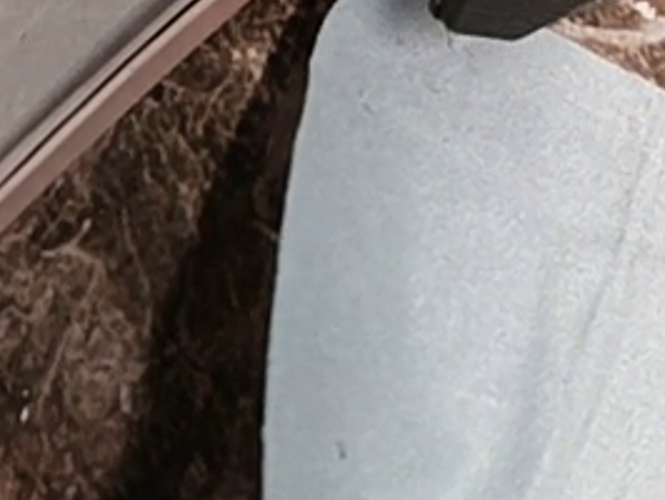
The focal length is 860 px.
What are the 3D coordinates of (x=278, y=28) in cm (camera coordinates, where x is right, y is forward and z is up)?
(-0.8, 13.7, 3.6)

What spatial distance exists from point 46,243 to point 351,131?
5.1 centimetres

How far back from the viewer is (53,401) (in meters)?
0.125

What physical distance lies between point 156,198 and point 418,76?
0.154 ft

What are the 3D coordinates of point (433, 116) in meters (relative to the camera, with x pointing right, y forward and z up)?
(0.017, 0.139, 0.022)

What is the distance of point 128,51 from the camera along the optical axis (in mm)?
124

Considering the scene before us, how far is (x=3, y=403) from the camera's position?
4.87 inches

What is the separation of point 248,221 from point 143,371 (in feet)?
0.093

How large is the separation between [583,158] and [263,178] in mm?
55

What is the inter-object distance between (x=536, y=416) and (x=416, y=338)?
0.024 meters

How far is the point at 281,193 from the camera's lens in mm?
134

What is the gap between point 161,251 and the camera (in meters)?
0.130

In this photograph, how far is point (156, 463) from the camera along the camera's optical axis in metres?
0.126

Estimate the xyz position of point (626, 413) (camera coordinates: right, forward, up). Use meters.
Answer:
(0.050, 0.139, -0.027)

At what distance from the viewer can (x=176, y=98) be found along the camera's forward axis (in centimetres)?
13.3

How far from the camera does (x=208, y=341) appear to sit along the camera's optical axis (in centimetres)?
13.0

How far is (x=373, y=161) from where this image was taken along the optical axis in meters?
0.136

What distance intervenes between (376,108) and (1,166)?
59mm
